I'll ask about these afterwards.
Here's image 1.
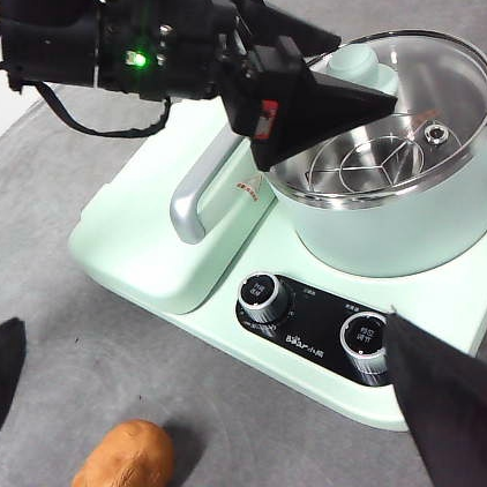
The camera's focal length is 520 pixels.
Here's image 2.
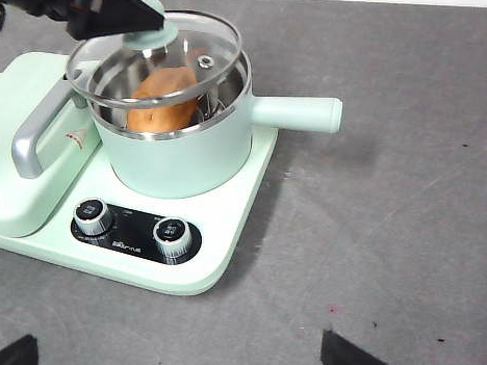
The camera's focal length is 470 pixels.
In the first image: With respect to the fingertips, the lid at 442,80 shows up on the right side of the frame.
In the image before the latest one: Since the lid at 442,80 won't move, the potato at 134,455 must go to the right in the image to meet it.
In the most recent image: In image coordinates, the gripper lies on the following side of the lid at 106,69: right.
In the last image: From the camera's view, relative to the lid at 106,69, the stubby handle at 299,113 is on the right.
